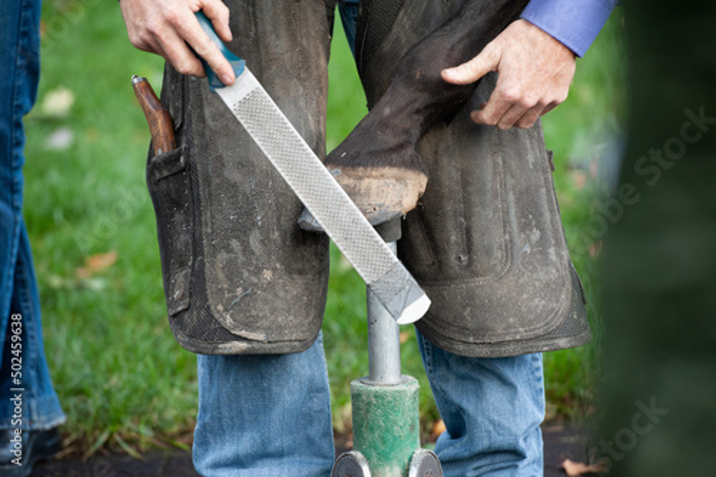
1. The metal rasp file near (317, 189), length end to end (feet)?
1.3
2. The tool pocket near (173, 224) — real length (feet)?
0.7
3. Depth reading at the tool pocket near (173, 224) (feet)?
5.3
